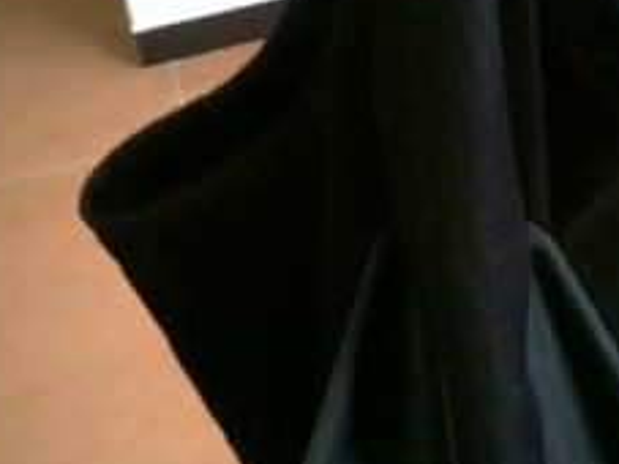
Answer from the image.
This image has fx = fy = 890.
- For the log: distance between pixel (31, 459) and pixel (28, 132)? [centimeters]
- approx 75.8 centimeters
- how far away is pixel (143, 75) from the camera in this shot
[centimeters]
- 191.4 centimeters or so.
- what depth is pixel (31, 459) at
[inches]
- 51.6 inches from the camera.
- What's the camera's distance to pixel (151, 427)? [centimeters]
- Depth: 132.1 centimeters.
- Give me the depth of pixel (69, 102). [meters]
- 1.876 meters.
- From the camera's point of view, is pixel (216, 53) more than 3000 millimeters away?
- No.
